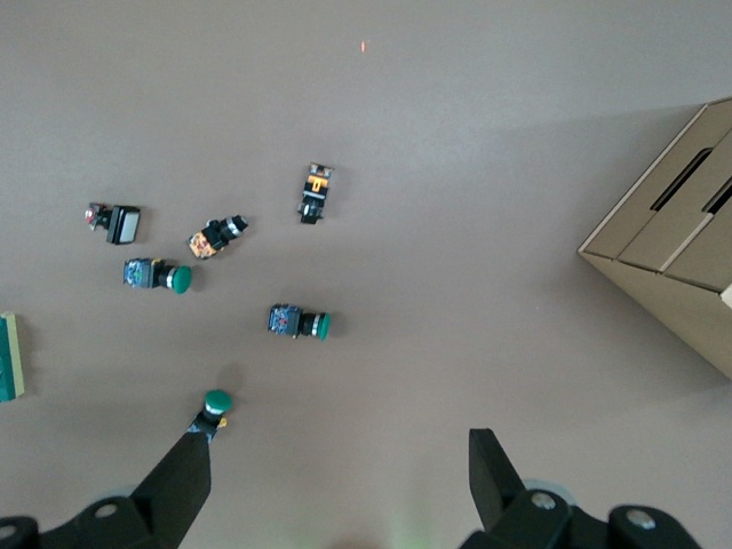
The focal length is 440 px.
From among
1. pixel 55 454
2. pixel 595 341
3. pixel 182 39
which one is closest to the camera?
pixel 182 39

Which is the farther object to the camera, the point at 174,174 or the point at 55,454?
the point at 55,454

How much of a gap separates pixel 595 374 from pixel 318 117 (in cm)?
52.5

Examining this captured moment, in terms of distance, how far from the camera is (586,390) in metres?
0.637

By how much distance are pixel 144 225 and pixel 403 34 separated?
0.418m

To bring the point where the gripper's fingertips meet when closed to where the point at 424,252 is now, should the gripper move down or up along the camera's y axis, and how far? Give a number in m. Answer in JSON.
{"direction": "up", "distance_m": 0.092}

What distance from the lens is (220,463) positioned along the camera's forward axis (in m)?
0.664

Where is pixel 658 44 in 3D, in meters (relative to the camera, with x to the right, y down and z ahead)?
(0.359, -0.289, 0.544)

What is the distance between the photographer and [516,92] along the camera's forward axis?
55.7 cm

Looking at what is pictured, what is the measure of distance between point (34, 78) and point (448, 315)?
619mm

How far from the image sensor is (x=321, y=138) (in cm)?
57.0

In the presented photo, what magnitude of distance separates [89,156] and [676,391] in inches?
34.58

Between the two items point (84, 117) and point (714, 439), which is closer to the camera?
point (84, 117)

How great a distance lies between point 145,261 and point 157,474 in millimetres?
526

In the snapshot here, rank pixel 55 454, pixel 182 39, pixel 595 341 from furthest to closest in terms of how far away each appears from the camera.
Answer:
pixel 55 454 → pixel 595 341 → pixel 182 39

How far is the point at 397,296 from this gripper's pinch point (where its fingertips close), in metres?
0.451

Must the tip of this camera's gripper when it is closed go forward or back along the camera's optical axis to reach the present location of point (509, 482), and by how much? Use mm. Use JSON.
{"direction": "back", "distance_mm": 49}

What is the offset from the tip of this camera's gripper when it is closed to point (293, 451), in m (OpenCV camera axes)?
(-0.102, 0.202, 0.496)

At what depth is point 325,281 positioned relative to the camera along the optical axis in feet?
1.993

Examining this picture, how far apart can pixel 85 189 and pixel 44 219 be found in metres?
0.073

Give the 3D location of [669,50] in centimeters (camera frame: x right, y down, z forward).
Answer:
(37.4, -28.1, 54.6)

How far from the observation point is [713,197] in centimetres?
43.3

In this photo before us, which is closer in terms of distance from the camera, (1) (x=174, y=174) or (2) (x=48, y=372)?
(1) (x=174, y=174)

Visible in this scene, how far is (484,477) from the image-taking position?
0.424 ft

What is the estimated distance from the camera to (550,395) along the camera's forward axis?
2.096 ft

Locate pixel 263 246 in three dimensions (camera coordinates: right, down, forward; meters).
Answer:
(-0.142, -0.040, 0.598)

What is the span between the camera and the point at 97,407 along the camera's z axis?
647mm
